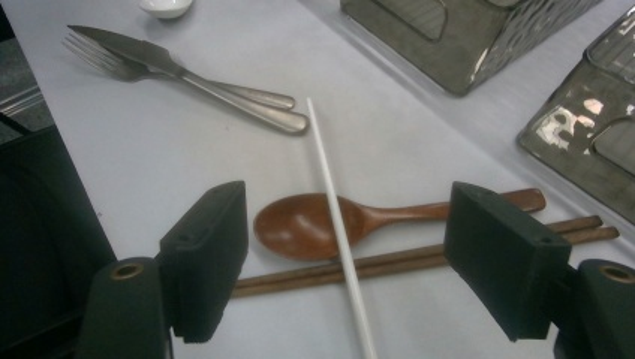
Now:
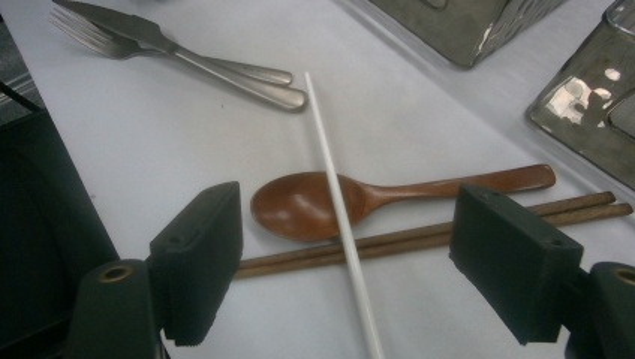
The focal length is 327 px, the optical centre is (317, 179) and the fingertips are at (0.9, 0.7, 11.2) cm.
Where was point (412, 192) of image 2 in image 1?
[409, 214]
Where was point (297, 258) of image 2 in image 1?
[297, 276]
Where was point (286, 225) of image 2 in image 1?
[288, 244]
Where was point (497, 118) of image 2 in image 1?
[490, 144]
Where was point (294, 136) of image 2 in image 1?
[295, 159]
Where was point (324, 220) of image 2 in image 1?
[324, 240]
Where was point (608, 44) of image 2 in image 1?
[590, 78]
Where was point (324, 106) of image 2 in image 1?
[324, 130]
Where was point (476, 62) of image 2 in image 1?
[469, 90]
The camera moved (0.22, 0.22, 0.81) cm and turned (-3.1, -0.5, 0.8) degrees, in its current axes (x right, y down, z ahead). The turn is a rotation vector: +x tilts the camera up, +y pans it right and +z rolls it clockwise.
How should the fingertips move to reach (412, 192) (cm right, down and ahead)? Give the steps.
Match in image 1: (409, 214)
Lens distortion: small
Corrected for the turn = (409, 214) rotated by (3.1, 0.5, -0.8) degrees = (412, 195)
Parallax in y = 195 - 192 = 3 px, too small to triangulate
Depth ~ 19.1 cm
Right of the camera = (x - centre x) * depth / focal length = (412 - 317) * 19.1 / 327 = 5.5 cm
Down from the camera = (y - centre y) * depth / focal length = (192 - 179) * 19.1 / 327 = 0.8 cm
From the fingertips = (right, down, depth) - fingertips = (5.5, 0.8, 19.1) - (0.9, 0.7, 11.2) = (4.6, 0.1, 7.9) cm
Would the fingertips close on that exact spot? no
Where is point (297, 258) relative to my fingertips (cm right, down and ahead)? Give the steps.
Match in image 1: (297, 276)
Lens distortion: small
Corrected for the turn = (297, 276) rotated by (3.1, 0.5, -0.8) degrees = (301, 257)
Parallax in x = 301 - 297 = 4 px, too small to triangulate
Depth ~ 18.3 cm
Right of the camera = (x - centre x) * depth / focal length = (297 - 317) * 18.3 / 327 = -1.1 cm
Down from the camera = (y - centre y) * depth / focal length = (258 - 179) * 18.3 / 327 = 4.4 cm
From the fingertips = (right, down, depth) - fingertips = (-1.1, 4.4, 18.3) - (0.9, 0.7, 11.2) = (-2.0, 3.7, 7.1) cm
Would the fingertips close on that exact spot? no
